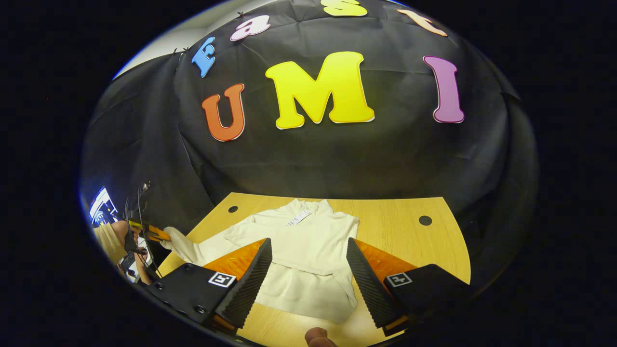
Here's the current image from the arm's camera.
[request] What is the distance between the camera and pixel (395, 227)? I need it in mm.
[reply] 463 millimetres.
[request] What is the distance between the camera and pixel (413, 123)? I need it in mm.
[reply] 424 millimetres.
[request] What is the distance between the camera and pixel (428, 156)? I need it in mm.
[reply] 468 millimetres.
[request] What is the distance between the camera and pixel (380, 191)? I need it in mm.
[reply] 613 millimetres.
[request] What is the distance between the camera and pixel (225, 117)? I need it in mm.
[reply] 617 millimetres.
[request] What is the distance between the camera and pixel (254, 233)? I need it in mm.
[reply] 532 millimetres.
